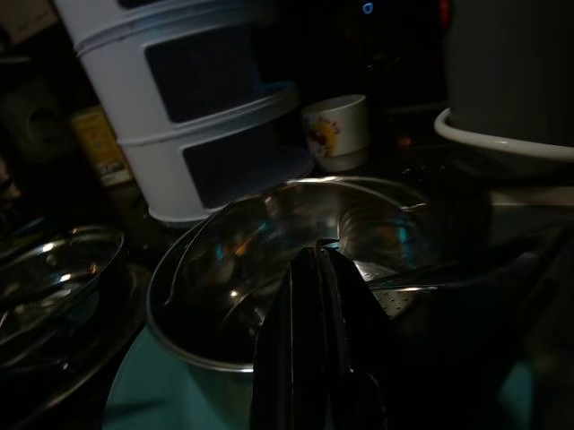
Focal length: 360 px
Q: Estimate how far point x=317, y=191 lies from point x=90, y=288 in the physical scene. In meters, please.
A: 0.165
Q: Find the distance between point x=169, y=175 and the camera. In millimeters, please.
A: 393
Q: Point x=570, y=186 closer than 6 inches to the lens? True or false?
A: false
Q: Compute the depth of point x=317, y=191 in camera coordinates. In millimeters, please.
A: 225
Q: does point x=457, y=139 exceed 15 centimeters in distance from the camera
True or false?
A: true
